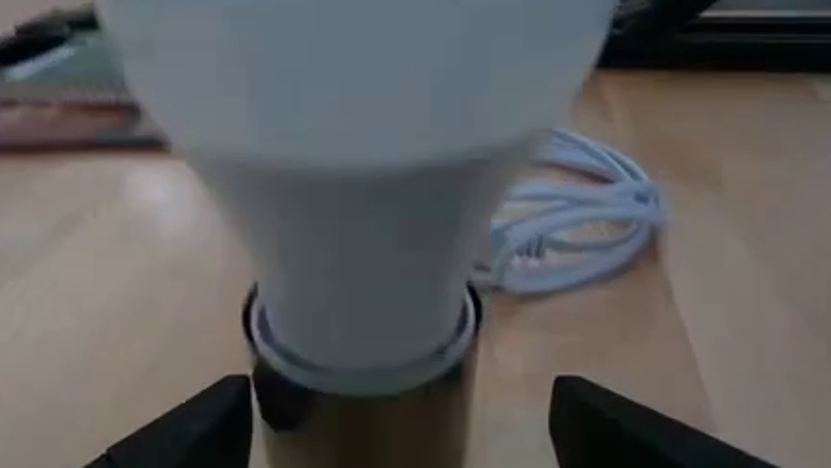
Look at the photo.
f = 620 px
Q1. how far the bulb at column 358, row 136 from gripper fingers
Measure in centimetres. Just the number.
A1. 6.0

